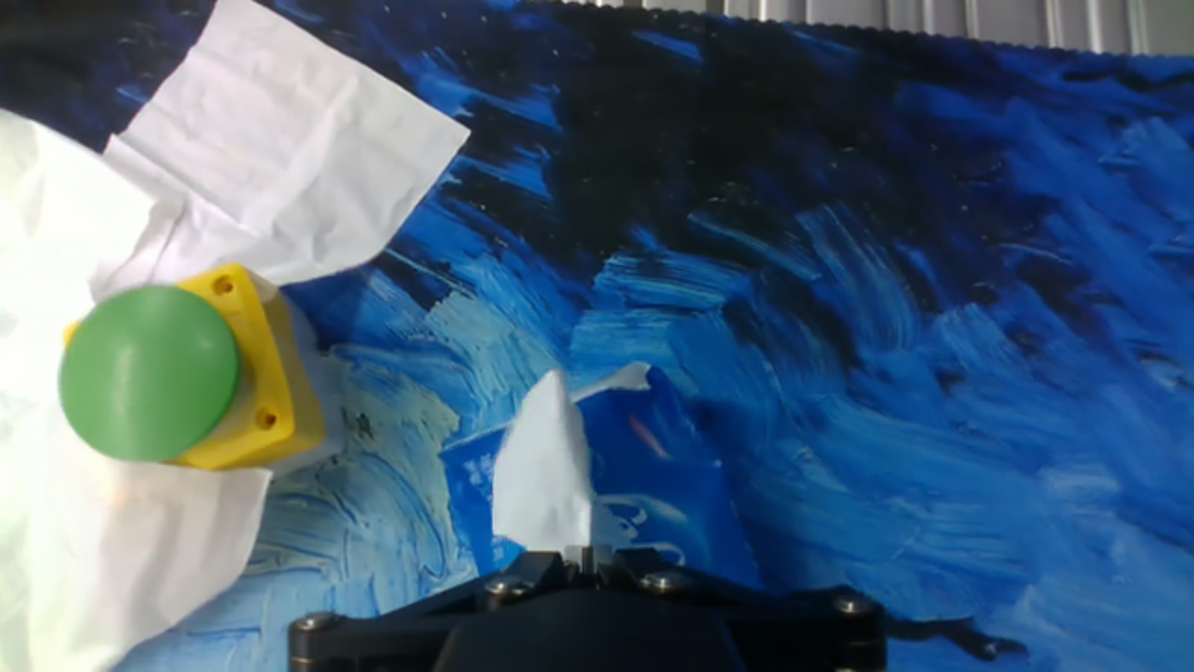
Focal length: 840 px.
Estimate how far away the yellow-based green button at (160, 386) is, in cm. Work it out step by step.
Physical size ~ 5.7 cm
Edges: (89, 315), (208, 434)
Size in the image = sqrt((208 - 89)**2 + (434 - 315)**2) = 168 px
Depth = focal length * physical size / size in the image = 840 * 5.7 / 168 = 28.5 cm
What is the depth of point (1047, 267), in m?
0.370
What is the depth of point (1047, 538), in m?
0.345
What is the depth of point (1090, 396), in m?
0.357
